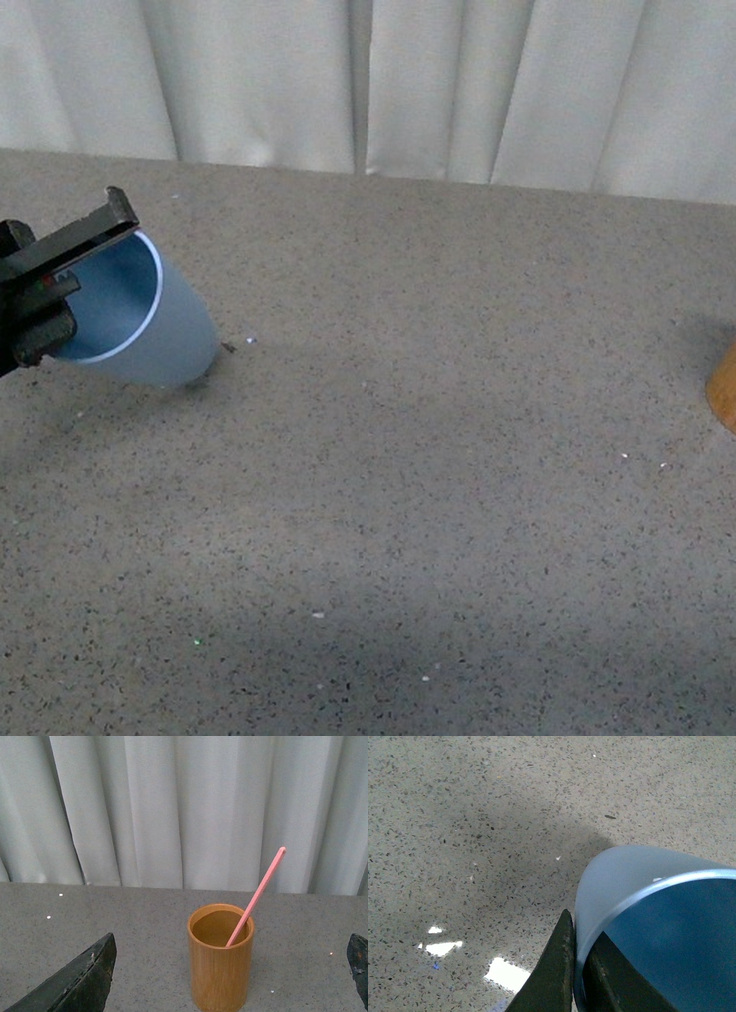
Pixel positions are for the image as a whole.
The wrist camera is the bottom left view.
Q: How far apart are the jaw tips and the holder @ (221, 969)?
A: I'd put it at 24.3 cm.
